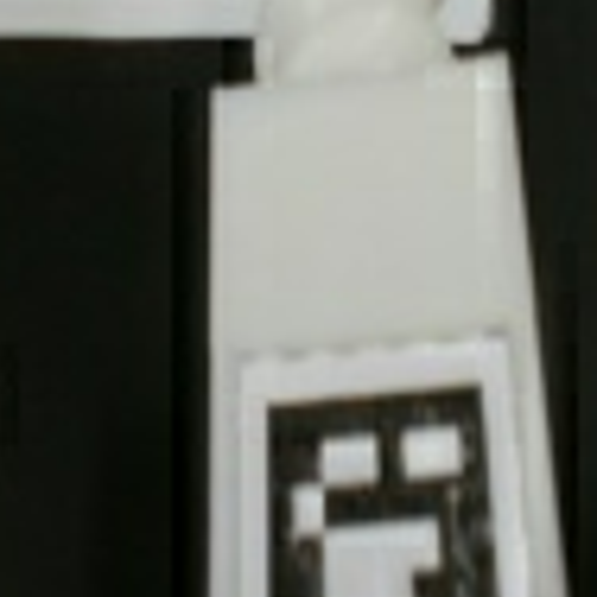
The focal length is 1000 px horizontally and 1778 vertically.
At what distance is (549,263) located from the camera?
128 millimetres

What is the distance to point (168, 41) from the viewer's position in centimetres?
14.5

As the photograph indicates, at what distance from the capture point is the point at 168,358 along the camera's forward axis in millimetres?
129

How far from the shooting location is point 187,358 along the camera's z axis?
0.13 metres

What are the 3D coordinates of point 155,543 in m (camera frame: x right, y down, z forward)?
(-0.017, 0.017, 0.121)

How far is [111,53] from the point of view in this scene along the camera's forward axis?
0.14m

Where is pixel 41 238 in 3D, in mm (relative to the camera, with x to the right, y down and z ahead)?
(-35, -5, 136)

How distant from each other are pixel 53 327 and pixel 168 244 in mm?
16

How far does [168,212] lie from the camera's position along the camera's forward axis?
0.445 feet

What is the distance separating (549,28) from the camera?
0.460 feet

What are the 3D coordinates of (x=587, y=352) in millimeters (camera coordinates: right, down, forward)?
(36, 4, 124)

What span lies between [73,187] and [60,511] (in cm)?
2.7

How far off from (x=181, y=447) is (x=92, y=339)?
15 millimetres

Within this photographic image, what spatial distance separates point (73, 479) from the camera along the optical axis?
125 millimetres

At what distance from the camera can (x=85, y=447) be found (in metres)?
0.13
